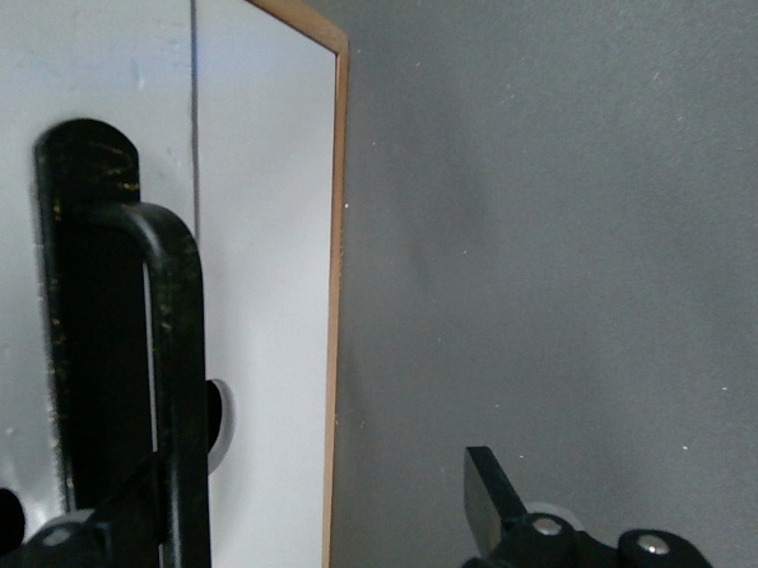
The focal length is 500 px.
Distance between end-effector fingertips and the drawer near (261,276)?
About 88 millimetres.

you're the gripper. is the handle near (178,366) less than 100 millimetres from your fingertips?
Yes.

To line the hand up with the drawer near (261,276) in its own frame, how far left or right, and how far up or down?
29 millimetres to the left, 65 millimetres up.

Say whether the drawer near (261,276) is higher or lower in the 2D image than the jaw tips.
Higher.

